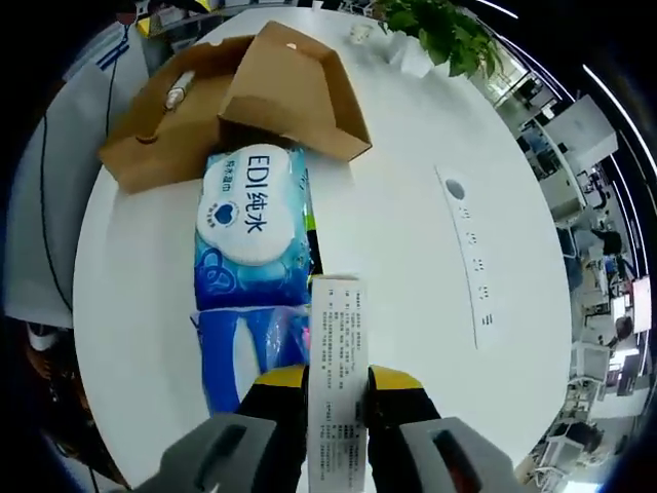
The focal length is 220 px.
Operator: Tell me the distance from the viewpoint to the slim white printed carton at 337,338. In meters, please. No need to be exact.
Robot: The camera is 0.09 meters from the slim white printed carton at 337,338.
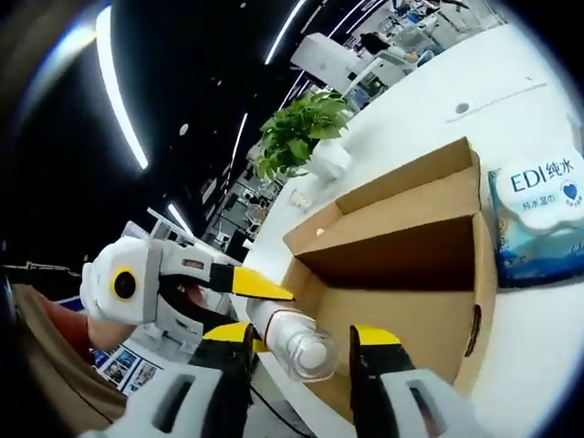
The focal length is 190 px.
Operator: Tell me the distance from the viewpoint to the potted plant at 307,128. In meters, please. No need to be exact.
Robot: The camera is 0.52 meters from the potted plant at 307,128.
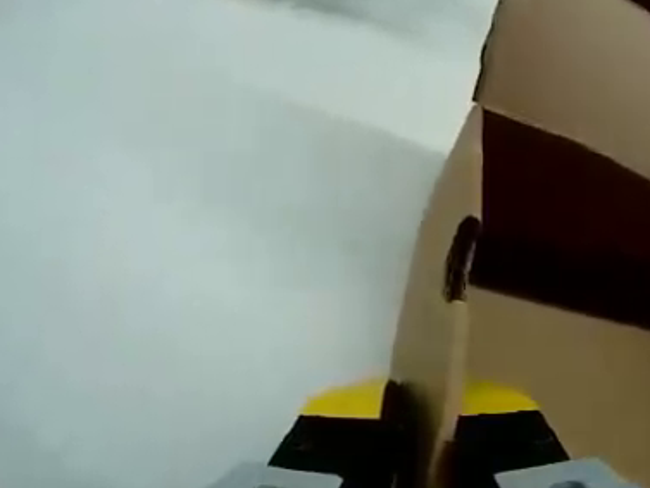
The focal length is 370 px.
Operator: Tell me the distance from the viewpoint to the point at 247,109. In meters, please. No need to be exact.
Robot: The camera is 0.24 meters from the point at 247,109.
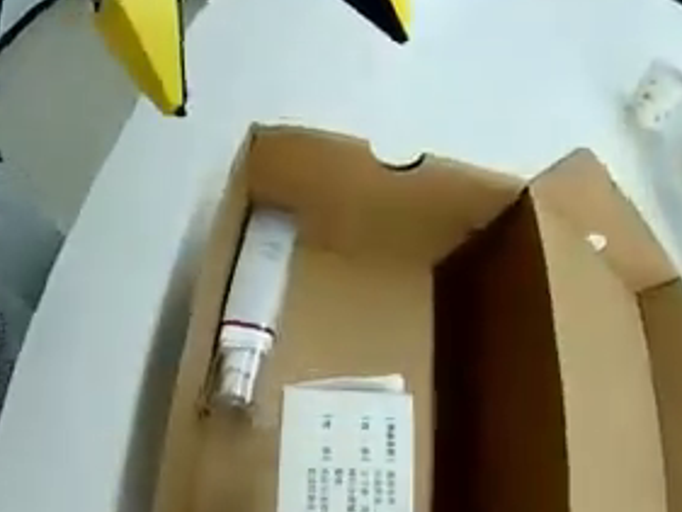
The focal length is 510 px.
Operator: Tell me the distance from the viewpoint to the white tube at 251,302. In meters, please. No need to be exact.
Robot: The camera is 0.26 meters from the white tube at 251,302.
